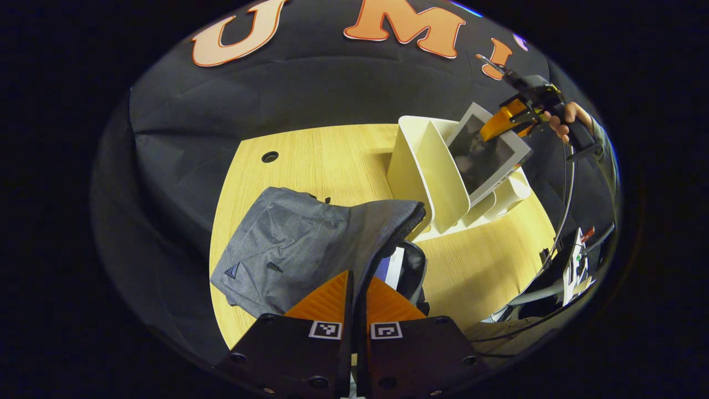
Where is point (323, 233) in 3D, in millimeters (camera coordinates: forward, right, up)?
(339, -58, -67)

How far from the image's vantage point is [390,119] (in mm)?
611

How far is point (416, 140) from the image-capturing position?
1.247 ft

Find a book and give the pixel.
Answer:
(392, 266)

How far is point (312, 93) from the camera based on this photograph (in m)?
0.45

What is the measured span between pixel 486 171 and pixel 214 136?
83.3 centimetres

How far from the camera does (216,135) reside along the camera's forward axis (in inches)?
18.48

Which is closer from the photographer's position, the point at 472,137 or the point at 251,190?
the point at 472,137

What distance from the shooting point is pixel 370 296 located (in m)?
0.10

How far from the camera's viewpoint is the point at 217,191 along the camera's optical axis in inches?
23.03

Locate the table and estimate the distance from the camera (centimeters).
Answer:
(310,160), 51.0 centimeters

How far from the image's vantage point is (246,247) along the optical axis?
0.30 m

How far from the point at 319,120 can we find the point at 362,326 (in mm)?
654

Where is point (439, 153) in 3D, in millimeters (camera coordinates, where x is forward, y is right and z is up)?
(330, 182, 121)

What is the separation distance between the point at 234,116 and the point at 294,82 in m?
0.24

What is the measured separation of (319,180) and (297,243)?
210mm

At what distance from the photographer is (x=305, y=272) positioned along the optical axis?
11.43 inches

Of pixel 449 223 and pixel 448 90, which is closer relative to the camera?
pixel 449 223

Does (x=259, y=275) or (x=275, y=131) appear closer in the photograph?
(x=259, y=275)
